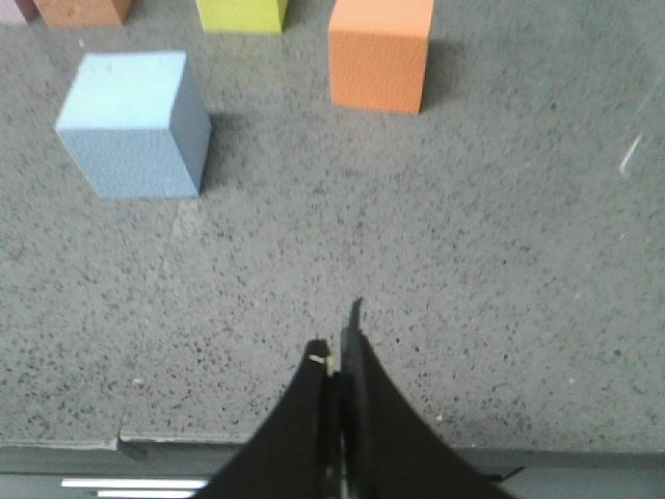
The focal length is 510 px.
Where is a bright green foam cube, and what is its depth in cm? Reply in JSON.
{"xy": [241, 18], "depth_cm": 39.2}
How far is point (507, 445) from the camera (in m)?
0.225
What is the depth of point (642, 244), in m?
0.278
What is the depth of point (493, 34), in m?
0.385
